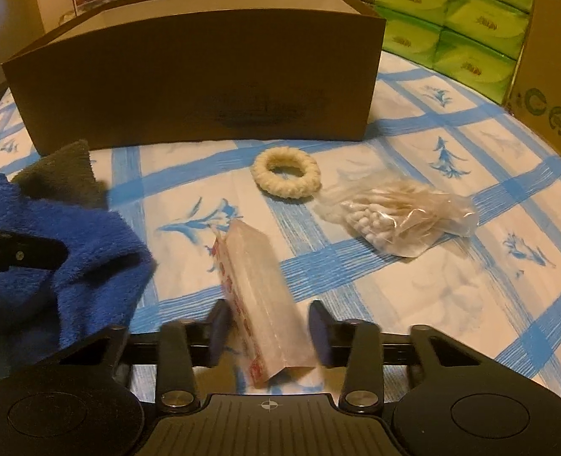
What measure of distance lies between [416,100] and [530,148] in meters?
0.161

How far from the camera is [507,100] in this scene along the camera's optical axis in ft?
1.171

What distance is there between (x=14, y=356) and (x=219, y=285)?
5.54 inches

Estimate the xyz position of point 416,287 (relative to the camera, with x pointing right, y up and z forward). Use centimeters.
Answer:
(8.3, -3.6, 17.7)

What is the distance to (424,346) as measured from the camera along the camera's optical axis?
0.254 ft

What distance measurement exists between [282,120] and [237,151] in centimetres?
4.6

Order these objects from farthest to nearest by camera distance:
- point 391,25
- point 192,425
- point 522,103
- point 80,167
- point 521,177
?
point 391,25, point 522,103, point 521,177, point 80,167, point 192,425

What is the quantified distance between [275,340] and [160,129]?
0.694ft

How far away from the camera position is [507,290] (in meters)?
0.173

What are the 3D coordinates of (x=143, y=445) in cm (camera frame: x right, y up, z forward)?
(-2.4, -3.9, 4.2)

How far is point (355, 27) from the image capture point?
0.191m

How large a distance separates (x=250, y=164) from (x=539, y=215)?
10.56 inches

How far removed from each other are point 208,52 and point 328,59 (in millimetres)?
89

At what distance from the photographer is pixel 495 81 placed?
1.175 feet

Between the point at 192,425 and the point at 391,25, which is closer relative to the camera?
the point at 192,425

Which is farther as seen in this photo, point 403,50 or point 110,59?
point 403,50

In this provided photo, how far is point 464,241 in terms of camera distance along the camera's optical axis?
0.201 meters

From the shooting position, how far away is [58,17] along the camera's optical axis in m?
1.026

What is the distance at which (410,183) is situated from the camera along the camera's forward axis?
0.213 m

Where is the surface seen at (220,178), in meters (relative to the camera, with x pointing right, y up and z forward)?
(-0.046, 0.038, 0.235)

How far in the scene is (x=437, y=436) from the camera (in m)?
0.043

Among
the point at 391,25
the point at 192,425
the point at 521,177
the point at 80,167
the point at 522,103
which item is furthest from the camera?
the point at 391,25
